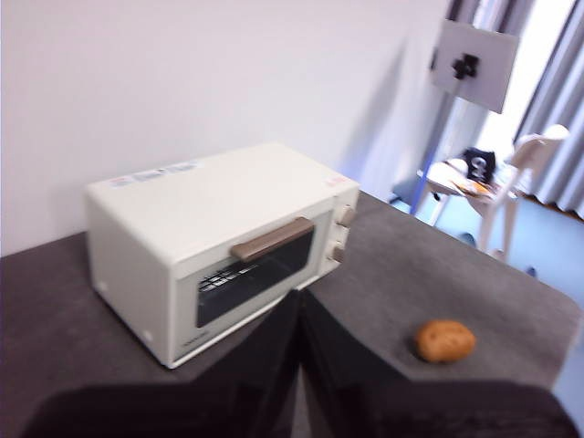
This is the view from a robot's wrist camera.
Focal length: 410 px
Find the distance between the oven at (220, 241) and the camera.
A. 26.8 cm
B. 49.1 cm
B
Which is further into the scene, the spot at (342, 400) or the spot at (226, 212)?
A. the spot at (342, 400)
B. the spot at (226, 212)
B
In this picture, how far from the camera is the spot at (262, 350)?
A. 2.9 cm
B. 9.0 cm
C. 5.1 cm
B
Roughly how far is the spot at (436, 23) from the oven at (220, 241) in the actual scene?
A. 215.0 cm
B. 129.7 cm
B
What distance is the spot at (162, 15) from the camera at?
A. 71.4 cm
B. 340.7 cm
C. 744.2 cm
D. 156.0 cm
A
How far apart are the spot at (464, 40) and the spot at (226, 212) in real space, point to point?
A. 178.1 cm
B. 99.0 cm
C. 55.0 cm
B
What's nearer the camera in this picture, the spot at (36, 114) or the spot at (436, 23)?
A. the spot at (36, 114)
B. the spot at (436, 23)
A
